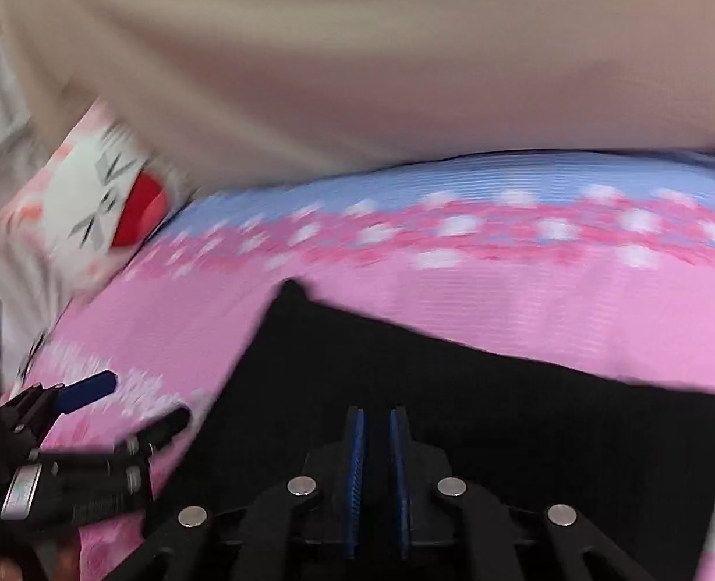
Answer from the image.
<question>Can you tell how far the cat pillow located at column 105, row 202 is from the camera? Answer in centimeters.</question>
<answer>The cat pillow located at column 105, row 202 sits about 55.9 centimeters away.</answer>
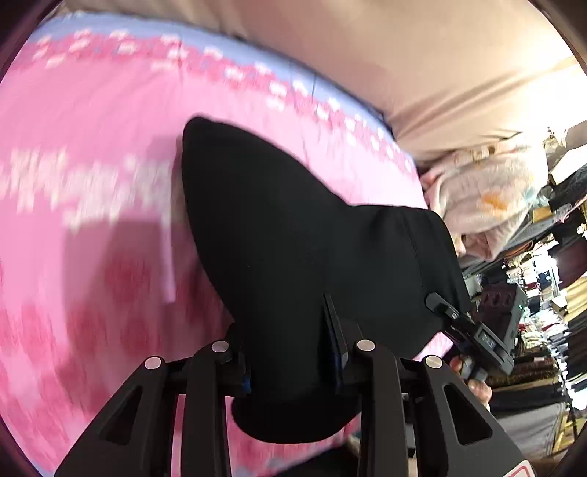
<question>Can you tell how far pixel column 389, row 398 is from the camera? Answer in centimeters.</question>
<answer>Pixel column 389, row 398 sits about 4.9 centimeters away.</answer>
